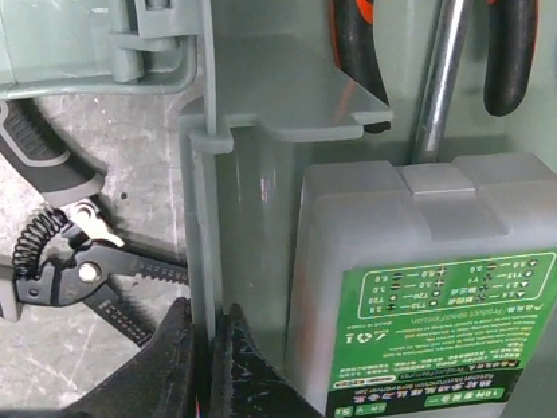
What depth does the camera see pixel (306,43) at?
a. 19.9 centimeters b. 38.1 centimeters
a. 19.9 centimeters
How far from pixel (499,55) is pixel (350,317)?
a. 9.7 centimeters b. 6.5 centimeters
a. 9.7 centimeters
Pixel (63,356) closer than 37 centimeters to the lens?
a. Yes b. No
a. Yes
